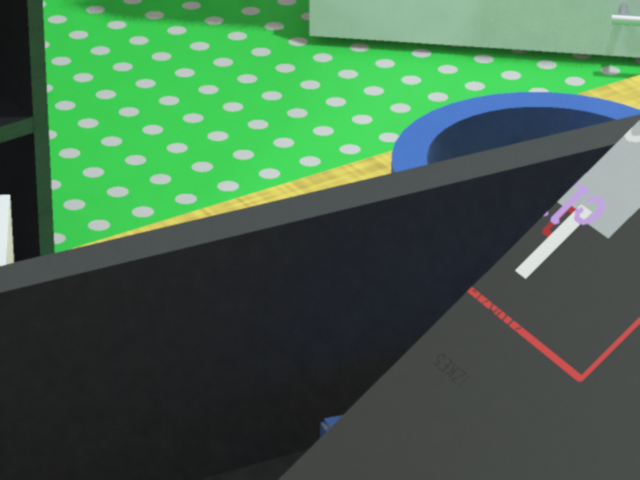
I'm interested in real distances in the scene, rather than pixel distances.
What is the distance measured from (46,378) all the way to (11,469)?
0.027 m

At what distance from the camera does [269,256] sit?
2.172ft

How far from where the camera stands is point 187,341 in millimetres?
662

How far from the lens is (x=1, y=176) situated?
6.596 ft

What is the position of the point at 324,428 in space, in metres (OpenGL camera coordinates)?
(0.001, -0.050, -0.674)

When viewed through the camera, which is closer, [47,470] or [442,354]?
[442,354]

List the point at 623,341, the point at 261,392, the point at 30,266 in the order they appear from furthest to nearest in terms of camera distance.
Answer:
the point at 261,392
the point at 30,266
the point at 623,341

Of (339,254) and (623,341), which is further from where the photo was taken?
(339,254)

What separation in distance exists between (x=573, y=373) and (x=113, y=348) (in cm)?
17.8

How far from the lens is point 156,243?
650 mm

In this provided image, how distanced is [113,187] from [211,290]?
1.611 metres

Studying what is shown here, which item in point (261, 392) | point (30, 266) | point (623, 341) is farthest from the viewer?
point (261, 392)

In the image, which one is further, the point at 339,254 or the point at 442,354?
the point at 339,254

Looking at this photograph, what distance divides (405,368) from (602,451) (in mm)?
60

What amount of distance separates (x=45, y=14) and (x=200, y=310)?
6.397 feet

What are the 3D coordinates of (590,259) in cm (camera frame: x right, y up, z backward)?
(5.5, -0.4, -52.5)

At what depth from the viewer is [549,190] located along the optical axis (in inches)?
27.43

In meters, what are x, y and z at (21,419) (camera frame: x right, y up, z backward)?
(-0.075, -0.045, -0.648)

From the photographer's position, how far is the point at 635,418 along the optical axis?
19.28 inches

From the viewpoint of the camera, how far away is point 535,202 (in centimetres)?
69.6

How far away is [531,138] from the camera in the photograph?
84.0 centimetres

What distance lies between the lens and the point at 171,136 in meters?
2.347

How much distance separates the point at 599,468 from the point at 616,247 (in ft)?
0.182
